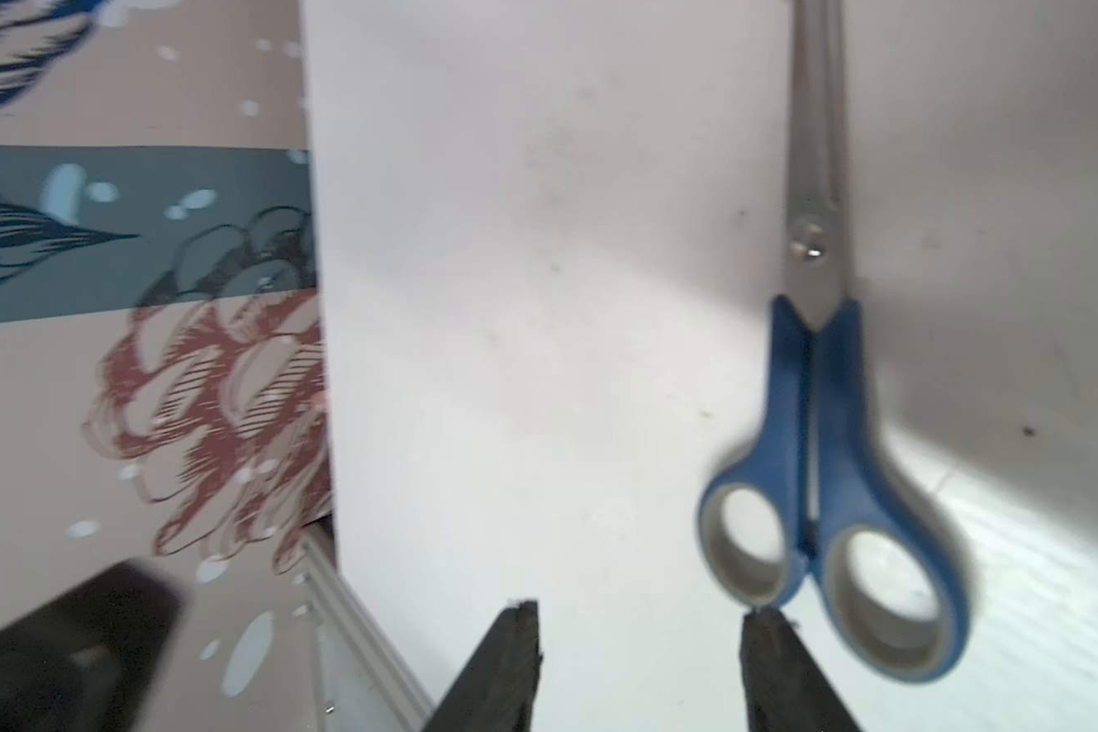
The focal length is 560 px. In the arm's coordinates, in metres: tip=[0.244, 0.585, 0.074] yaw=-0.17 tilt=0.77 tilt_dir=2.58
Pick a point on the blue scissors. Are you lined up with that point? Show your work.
Blue scissors: at (826, 428)
Spot straight below the gripper: (772, 516)
Offset right in the image ≈ 0.013 m
Offset up in the image ≈ 0.026 m
Image right, in the arm's axes = (cos(yaw), sin(yaw)) = (cos(-0.17), sin(-0.17)) = (0.986, -0.169)
Image up, in the arm's axes = (-sin(yaw), cos(yaw)) = (0.169, 0.986)
Move = offset right · image right + offset up · image up = 0.013 · (0.986, -0.169) + 0.026 · (0.169, 0.986) = (0.017, 0.023) m
Goal = tip + move = (0.244, 0.585) + (0.017, 0.023) = (0.261, 0.608) m
Length of the move = √(0.017² + 0.023²) = 0.029 m
Lined up (within 0.02 m)? 0.029 ≥ 0.02, so no
